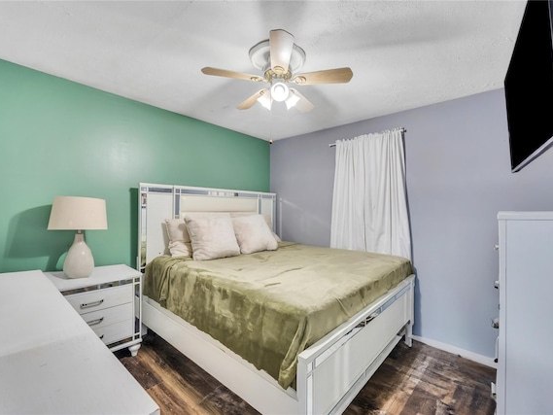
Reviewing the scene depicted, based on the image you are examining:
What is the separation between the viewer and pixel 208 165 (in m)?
3.28

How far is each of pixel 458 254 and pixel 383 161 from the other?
3.86 feet

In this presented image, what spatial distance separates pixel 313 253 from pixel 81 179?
2.29 meters

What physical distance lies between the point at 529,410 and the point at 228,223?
2.50 meters

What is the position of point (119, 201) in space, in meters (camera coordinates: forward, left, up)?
(2.57, 1.54, 0.06)

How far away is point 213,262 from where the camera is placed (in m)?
2.27

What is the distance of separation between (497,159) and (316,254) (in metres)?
1.85

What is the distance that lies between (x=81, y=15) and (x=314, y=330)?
7.09 ft

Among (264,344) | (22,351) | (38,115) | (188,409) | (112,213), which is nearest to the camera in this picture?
(22,351)

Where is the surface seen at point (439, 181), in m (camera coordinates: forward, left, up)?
(2.42, -1.63, 0.26)

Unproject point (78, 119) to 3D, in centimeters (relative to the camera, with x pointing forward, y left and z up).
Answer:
(232, 174, 78)

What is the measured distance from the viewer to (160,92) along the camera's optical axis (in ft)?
8.06

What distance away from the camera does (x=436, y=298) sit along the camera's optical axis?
243 centimetres

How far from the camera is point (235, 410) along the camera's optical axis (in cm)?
162

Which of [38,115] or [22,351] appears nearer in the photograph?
[22,351]

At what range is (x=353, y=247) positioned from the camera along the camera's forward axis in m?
2.99

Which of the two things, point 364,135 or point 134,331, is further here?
point 364,135

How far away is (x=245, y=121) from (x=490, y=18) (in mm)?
2434

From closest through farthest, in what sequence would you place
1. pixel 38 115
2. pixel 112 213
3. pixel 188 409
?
1. pixel 188 409
2. pixel 38 115
3. pixel 112 213

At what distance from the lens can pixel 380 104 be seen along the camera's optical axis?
254 centimetres

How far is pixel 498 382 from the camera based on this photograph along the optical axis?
1258 millimetres

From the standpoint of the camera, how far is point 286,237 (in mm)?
3868

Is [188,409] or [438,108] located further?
[438,108]
